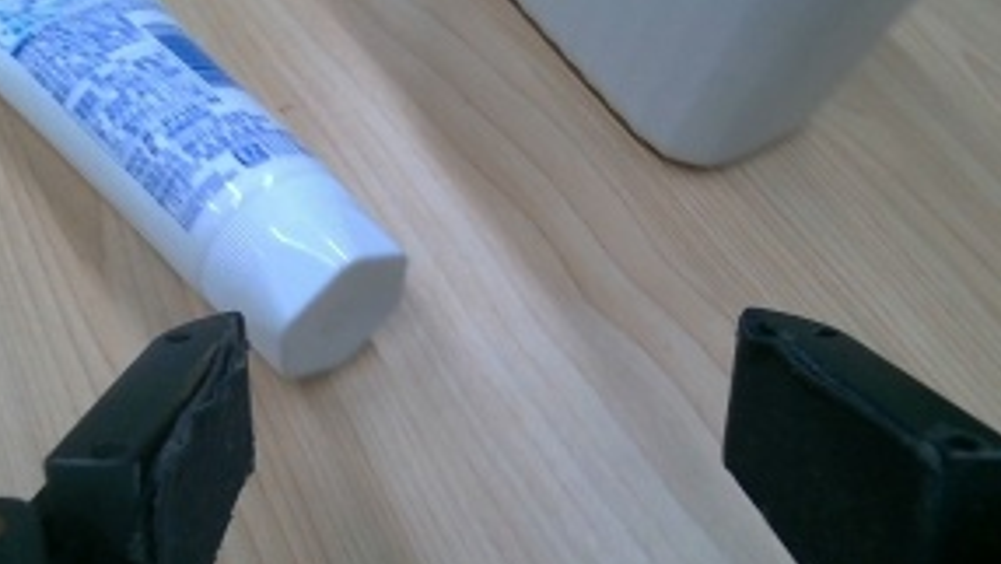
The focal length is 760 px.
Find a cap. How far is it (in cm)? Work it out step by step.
Position in the image: (334, 296)
Edges: (238, 209), (365, 335)
Span in the image = √((365 − 238)² + (335 − 209)²) = 179 px
True span ≈ 4.0 cm
Distance from the camera = focal length × true span ÷ span in the image = 760 × 4.0 ÷ 179 = 17.0 cm
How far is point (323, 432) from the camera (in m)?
0.17
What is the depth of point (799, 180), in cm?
22.9
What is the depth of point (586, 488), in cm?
17.3
